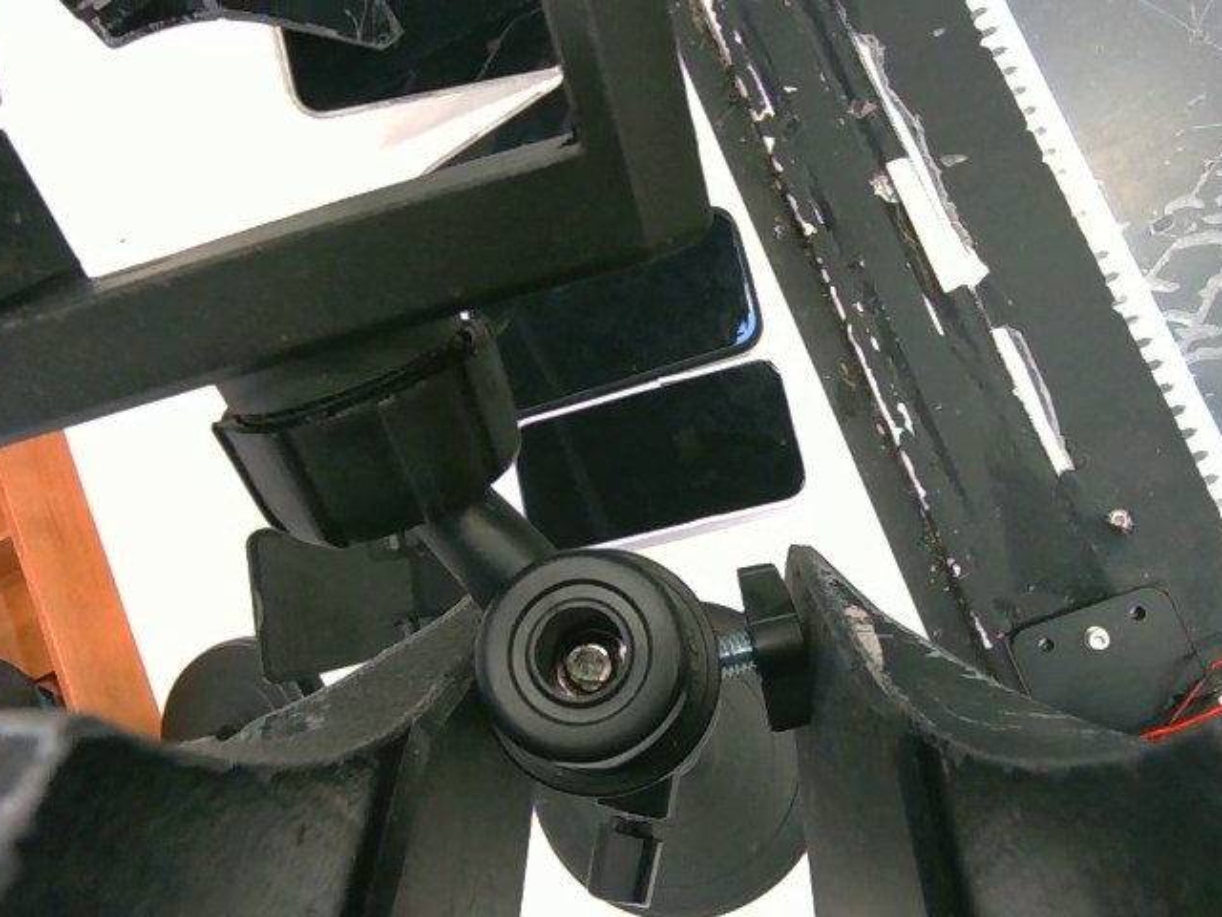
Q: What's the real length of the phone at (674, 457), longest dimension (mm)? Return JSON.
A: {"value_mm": 143}
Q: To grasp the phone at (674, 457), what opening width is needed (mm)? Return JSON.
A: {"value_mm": 68}
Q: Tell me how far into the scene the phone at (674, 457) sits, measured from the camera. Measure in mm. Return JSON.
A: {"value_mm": 410}
